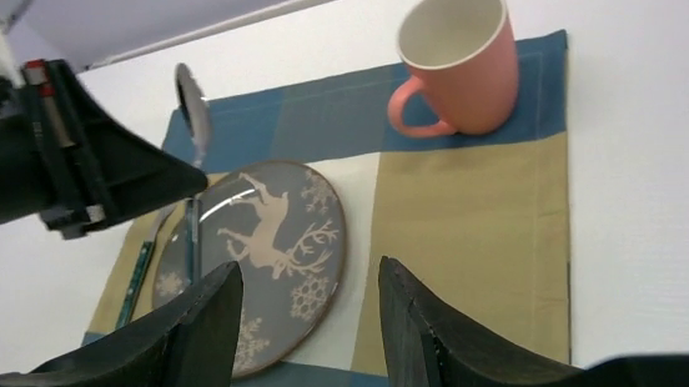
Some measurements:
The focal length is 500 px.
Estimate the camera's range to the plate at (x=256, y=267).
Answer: Estimated at 45.7 centimetres.
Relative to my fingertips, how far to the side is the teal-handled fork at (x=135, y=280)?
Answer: About 20.0 centimetres to the left, I think.
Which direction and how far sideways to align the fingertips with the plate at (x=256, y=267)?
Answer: Close to 5.9 centimetres to the left.
